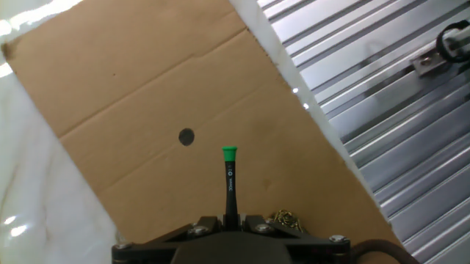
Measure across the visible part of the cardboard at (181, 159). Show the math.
Actual size ≈ 28.8 cm
Endpoints: (108, 212), (286, 84)
Apparent size = √((286 - 108)² + (212 - 84)²) = 219 px
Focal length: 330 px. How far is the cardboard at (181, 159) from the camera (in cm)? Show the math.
Depth = focal length × actual size / apparent size = 330 × 28.8 / 219 = 43.4 cm
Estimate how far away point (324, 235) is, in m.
0.44
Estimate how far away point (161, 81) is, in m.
0.44
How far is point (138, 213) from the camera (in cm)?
42.3
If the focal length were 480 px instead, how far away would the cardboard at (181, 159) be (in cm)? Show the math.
Depth = focal length × actual size / apparent size = 480 × 28.8 / 219 = 63.1 cm
